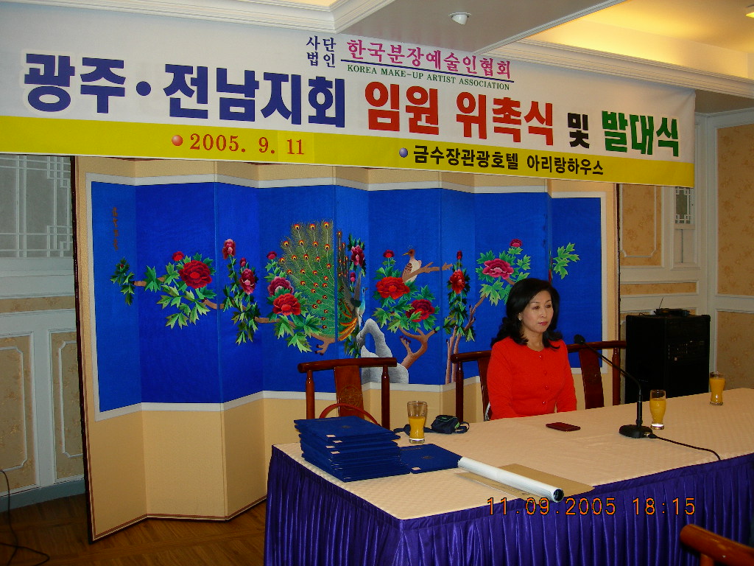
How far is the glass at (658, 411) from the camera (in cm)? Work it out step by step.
Edge pixels: (657, 389), (657, 429)
True span across the view: about 15.1 cm
Span in pixels = 429 - 389 = 40 px
Focal length: about 830 px
Distance from the camera = focal length * true span / span in pixels = 830 * 15.1 / 40 = 313.3 cm
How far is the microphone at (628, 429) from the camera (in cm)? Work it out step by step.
Edge pixels: (580, 334), (632, 437)
True span across the view: about 44.5 cm
Span in pixels = sqrt((632 - 580)^2 + (437 - 334)^2) = 115 px
Distance from the camera = focal length * true span / span in pixels = 830 * 44.5 / 115 = 321.2 cm
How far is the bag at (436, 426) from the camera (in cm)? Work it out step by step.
Edge pixels: (392, 430), (468, 429)
True span across the view: about 29.0 cm
Span in pixels = sqrt((468 - 392)^2 + (430 - 429)^2) = 76 px
Distance from the camera = focal length * true span / span in pixels = 830 * 29.0 / 76 = 316.7 cm
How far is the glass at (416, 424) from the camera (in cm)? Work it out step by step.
Edge pixels: (417, 400), (417, 443)
True span across the view: about 15.4 cm
Span in pixels = 443 - 400 = 43 px
Distance from the camera = focal length * true span / span in pixels = 830 * 15.4 / 43 = 297.3 cm
